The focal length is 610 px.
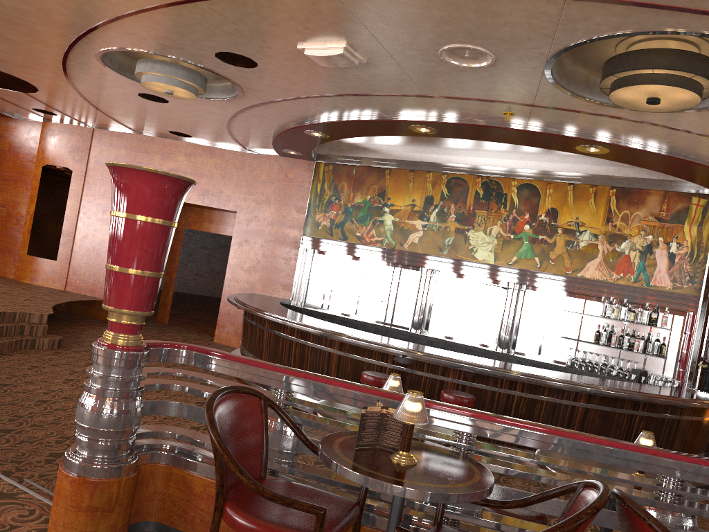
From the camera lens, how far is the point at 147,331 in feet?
36.8

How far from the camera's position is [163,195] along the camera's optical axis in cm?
258

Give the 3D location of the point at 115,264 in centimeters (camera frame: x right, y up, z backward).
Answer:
(-100, 4, -259)

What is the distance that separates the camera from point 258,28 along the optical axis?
513cm

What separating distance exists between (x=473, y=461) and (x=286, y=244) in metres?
8.85

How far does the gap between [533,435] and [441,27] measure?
3.13 metres

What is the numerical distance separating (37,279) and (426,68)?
9.54 metres

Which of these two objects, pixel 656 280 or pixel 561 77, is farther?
pixel 656 280

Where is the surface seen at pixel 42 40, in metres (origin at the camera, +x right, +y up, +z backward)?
(-3.37, 2.53, -6.63)

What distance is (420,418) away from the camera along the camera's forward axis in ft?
7.07

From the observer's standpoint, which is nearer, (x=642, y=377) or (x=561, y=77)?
(x=561, y=77)

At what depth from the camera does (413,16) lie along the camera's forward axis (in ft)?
14.3

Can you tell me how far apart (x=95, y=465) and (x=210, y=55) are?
4613 mm

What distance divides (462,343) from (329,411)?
6.70 m

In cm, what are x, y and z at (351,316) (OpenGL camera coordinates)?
(-5, -72, -1058)

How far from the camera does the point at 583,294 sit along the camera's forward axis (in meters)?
8.74

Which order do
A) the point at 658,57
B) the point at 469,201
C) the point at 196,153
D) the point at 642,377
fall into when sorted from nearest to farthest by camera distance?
the point at 658,57 < the point at 642,377 < the point at 469,201 < the point at 196,153

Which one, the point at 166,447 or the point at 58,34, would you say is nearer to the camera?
the point at 166,447

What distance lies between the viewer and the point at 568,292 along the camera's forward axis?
8.88m

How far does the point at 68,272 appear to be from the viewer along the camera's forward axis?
38.6ft

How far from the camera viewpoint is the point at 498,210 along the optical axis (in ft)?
30.5

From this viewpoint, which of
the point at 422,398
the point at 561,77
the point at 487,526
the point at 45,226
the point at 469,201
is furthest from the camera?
the point at 45,226

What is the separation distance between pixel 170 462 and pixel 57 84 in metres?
7.59
